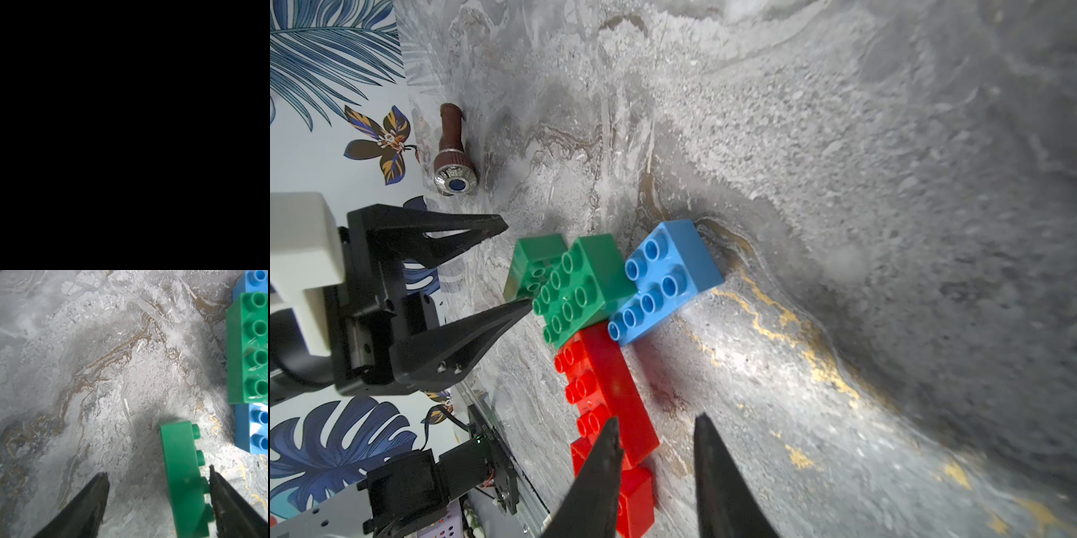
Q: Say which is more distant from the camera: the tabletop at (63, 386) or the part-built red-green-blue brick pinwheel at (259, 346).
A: The tabletop.
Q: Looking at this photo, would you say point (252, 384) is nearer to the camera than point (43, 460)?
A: Yes.
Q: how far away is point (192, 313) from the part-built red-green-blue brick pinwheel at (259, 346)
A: 0.061 meters.
